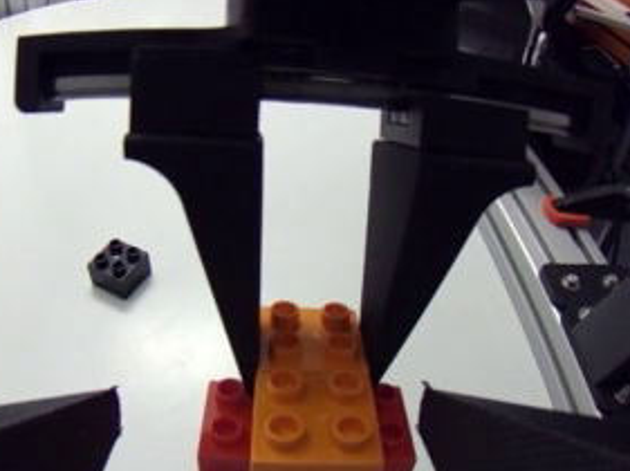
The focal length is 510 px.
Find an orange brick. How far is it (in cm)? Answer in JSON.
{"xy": [317, 454], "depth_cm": 11.3}
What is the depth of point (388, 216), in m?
0.132
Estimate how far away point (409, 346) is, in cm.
31.9
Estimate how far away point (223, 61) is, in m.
0.104
